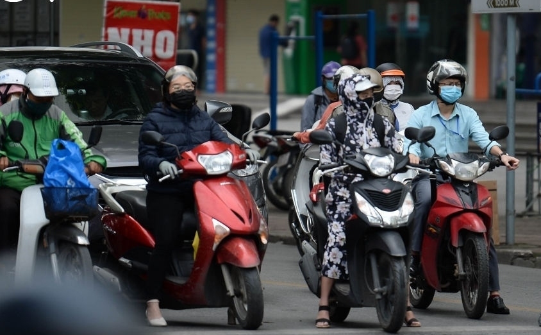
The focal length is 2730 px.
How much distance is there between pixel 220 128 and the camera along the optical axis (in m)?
17.6

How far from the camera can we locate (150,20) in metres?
31.6

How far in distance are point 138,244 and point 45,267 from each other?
137 centimetres

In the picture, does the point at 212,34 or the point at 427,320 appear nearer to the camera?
the point at 427,320

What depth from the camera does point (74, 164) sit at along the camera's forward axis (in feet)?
53.0

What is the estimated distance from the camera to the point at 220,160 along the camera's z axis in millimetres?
16631

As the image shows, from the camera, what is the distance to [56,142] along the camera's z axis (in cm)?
1627

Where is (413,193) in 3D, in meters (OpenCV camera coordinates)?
(1.00, 0.18, 19.03)

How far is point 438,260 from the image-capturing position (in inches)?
723

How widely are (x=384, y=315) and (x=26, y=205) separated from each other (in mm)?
2267

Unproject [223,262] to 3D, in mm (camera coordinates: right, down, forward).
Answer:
(-281, 563, 16255)

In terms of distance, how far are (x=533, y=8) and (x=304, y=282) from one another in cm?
419

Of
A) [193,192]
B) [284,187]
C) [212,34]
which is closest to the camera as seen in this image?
[193,192]

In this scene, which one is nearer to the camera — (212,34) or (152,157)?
(152,157)

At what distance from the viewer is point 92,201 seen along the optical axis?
16141 mm

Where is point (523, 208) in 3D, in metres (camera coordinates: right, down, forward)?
(3.03, 0.50, 32.71)

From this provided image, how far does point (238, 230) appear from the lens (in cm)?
1622

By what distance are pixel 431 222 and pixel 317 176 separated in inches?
98.3

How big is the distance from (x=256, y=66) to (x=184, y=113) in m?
51.8

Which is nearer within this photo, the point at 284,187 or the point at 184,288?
the point at 184,288

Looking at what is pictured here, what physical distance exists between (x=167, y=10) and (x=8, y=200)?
581 inches

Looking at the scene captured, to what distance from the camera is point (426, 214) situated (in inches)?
736

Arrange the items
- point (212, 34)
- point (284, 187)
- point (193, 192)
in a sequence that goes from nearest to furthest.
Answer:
point (193, 192) → point (284, 187) → point (212, 34)
